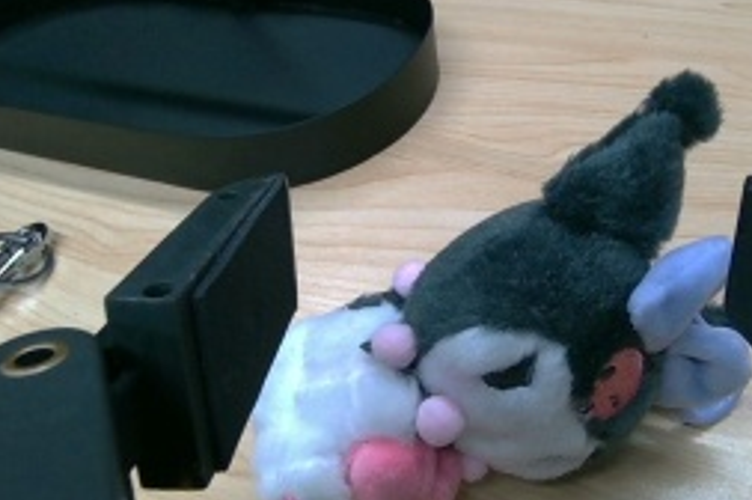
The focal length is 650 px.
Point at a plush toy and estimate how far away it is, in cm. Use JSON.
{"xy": [494, 367], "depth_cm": 12.8}
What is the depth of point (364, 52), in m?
0.336
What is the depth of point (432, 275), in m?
0.137
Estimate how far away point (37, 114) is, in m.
0.274
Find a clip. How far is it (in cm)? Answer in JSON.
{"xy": [19, 260], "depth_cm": 23.9}
